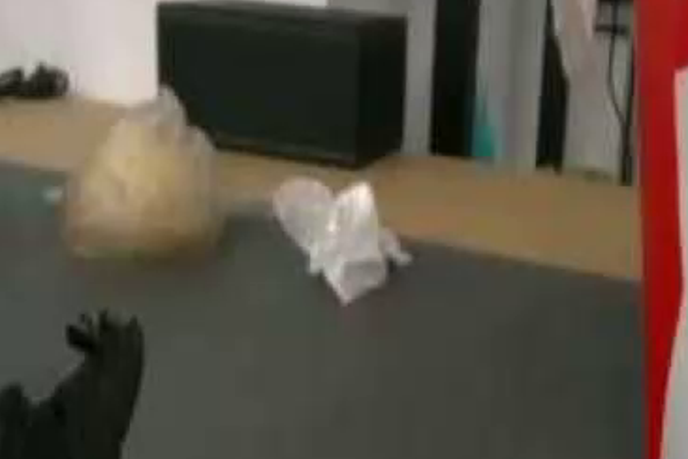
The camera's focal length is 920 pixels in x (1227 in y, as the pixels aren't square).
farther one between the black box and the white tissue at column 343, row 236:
the black box
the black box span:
226 mm
